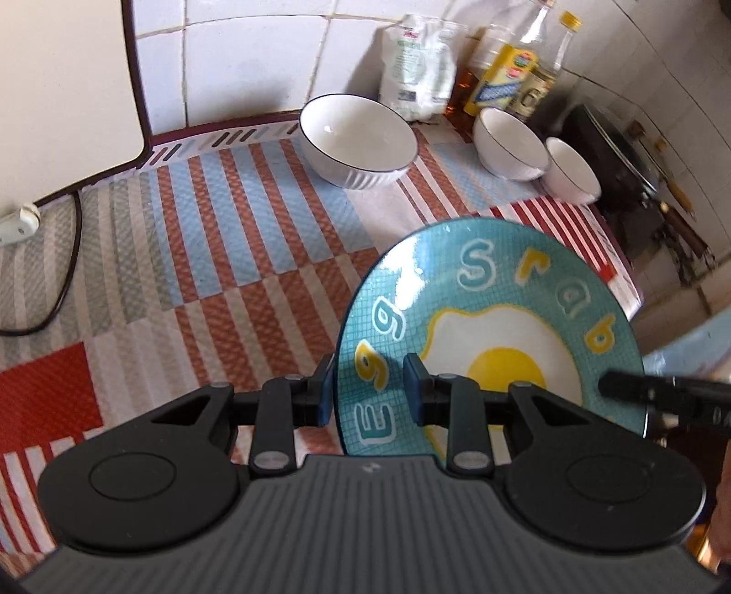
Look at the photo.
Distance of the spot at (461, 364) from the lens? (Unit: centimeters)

17.4 cm

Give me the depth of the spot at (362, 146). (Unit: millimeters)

344 mm

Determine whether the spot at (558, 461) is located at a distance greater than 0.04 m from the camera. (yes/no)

yes

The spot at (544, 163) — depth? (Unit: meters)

0.412 m

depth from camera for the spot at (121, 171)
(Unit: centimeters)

26.3 cm

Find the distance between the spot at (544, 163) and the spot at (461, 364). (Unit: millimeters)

374 mm

